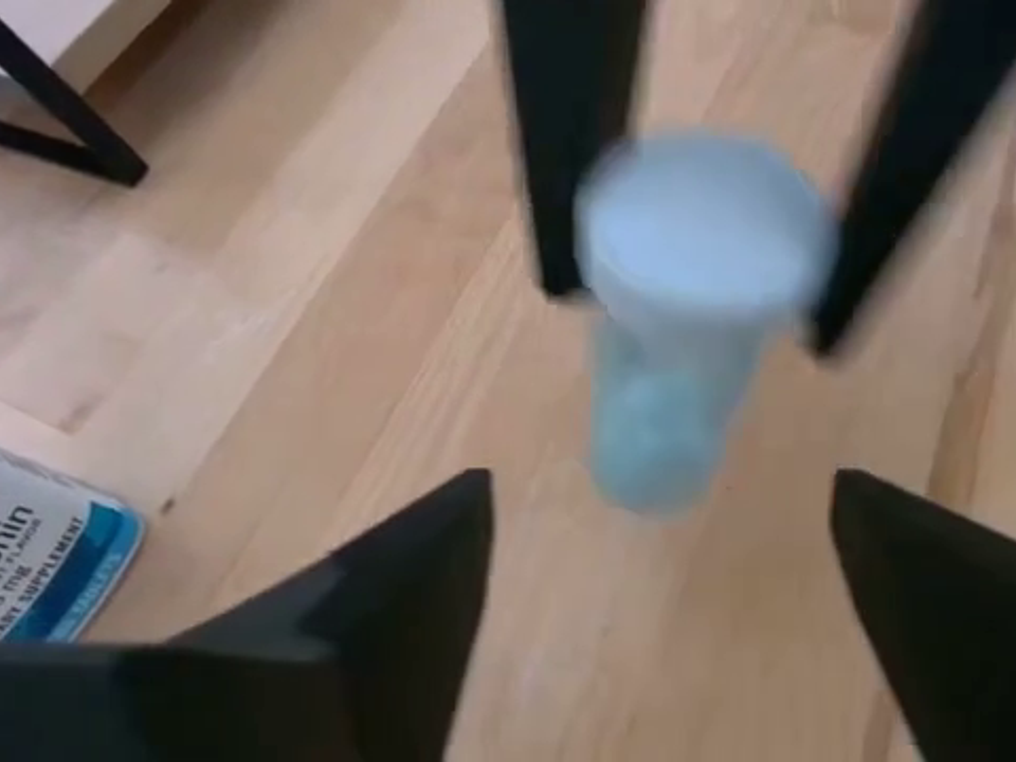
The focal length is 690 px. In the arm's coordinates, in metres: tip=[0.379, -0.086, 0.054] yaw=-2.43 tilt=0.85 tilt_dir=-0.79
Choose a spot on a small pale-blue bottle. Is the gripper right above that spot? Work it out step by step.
Small pale-blue bottle: at (705, 225)
Spot straight below the gripper: (659, 509)
Gap right in the image: about 0.005 m
Gap up in the image: about 0.012 m
Image right, in the arm's axes = (cos(yaw), sin(yaw)) = (cos(-2.43), sin(-2.43)) = (-0.757, -0.653)
Image up, in the arm's axes = (-sin(yaw), cos(yaw)) = (0.653, -0.757)
Move = gap right * image right + gap up * image up = 0.005 * (-0.757, -0.653) + 0.012 * (0.653, -0.757) = (0.004, -0.012) m
New position = tip + move = (0.379, -0.086) + (0.004, -0.012) = (0.383, -0.098) m
Distance to move = sqrt(0.004^2 + (-0.012)^2) = 0.013 m
Lined up (within 0.02 m)? 0.013 < 0.02, so yes
